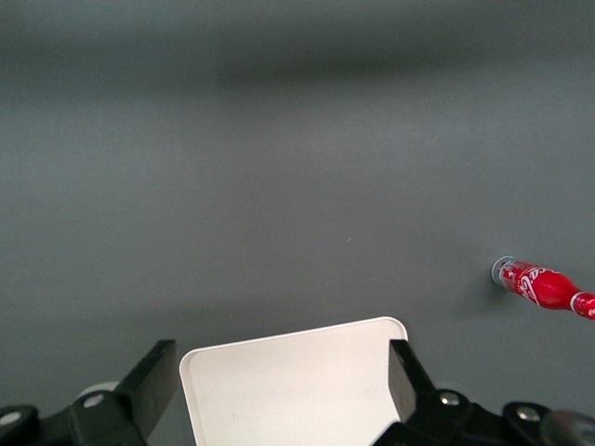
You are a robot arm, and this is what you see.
- Which is closer to where the photo was taken from, the surface at 468,423 or the surface at 287,330?
- The surface at 468,423
- Depth to the surface at 139,17, please.
- 54.2 centimetres
- Guess how far the surface at 396,56 is from the lens.
- 54.7 centimetres
- What's the depth to the surface at 271,177?
- 56.3 centimetres
- I want to know how far the surface at 471,331 is from the camera.
- 58.5 centimetres
- depth of the surface at 68,379
- 58.9 centimetres
